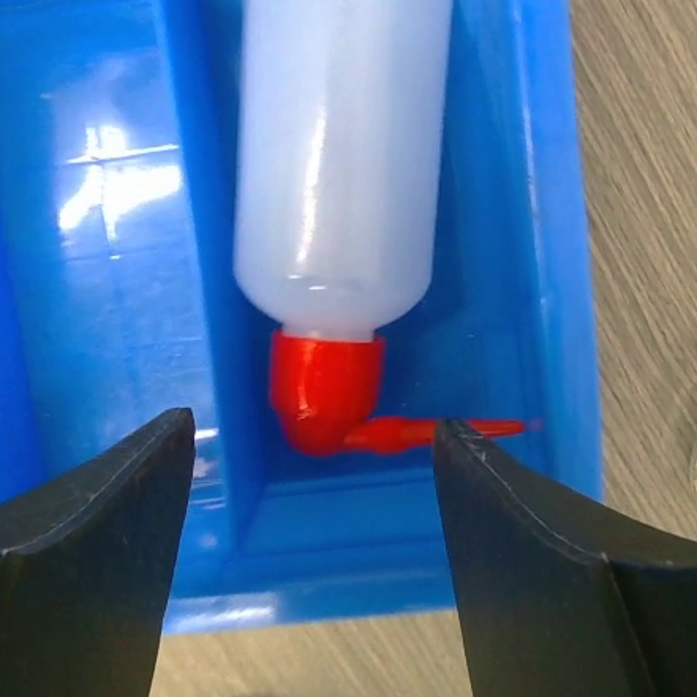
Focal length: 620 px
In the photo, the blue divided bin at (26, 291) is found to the left of the gripper.
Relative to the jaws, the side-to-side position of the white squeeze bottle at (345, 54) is 0.3 inches right.
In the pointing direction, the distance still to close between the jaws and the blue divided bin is 3.1 inches.
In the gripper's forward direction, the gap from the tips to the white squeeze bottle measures 3.0 inches.
